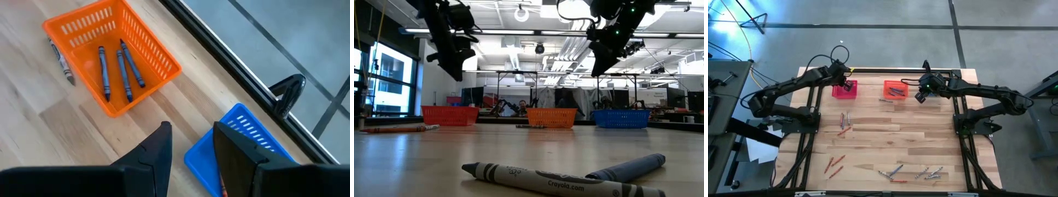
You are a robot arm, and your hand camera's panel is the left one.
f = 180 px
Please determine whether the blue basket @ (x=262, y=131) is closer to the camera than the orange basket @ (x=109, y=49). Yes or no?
yes
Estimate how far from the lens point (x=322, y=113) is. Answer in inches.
59.7 inches
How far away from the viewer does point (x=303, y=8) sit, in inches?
76.9 inches
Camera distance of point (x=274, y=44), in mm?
1661 millimetres
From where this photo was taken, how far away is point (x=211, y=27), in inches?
60.4 inches
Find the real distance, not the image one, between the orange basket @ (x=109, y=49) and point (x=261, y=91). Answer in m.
0.271 metres
